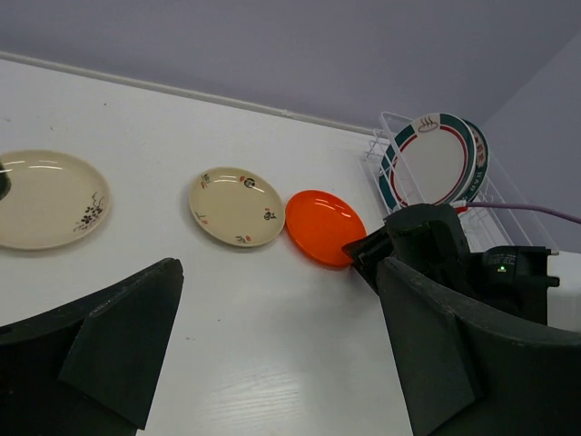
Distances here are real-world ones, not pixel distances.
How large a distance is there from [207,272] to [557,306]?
379 mm

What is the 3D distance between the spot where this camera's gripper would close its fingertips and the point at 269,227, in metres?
0.399

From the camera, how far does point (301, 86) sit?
0.755 meters

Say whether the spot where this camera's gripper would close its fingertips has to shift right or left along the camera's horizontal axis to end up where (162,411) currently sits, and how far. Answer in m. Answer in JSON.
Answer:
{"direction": "left", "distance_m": 0.125}

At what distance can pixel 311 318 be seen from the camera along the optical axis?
489 mm

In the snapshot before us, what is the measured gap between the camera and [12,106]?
1.622 ft

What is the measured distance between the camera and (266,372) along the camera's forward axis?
42.0 cm

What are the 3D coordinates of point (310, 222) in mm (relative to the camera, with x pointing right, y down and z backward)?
(30, -2, -598)

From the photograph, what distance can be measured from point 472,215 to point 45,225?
0.825 meters

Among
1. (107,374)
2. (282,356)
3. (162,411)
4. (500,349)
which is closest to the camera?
(500,349)

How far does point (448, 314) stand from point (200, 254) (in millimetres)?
425

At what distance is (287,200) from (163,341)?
0.487 meters

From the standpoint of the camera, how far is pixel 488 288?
0.339 metres

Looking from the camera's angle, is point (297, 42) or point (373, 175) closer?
point (297, 42)

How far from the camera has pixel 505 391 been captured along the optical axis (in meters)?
0.062

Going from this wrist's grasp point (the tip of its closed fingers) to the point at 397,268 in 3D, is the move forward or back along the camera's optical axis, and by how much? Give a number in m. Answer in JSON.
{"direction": "back", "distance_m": 0.022}

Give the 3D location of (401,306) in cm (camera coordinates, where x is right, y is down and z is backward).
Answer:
(3.6, 2.8, -11.8)

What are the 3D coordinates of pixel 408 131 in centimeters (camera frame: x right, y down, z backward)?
(22.7, -18.0, -69.2)

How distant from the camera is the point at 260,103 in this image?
768mm

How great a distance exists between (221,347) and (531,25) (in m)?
0.876

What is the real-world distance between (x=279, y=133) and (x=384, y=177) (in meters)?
0.228

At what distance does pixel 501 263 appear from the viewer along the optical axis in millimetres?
352

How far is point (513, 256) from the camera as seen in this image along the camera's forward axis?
0.354 metres

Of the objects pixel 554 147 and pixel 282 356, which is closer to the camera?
pixel 282 356

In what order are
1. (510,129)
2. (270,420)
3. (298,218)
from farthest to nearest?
(510,129) > (298,218) > (270,420)

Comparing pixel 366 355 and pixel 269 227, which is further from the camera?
pixel 269 227

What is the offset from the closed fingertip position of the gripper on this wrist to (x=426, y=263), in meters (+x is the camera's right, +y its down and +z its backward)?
(0.142, 0.025, -0.213)
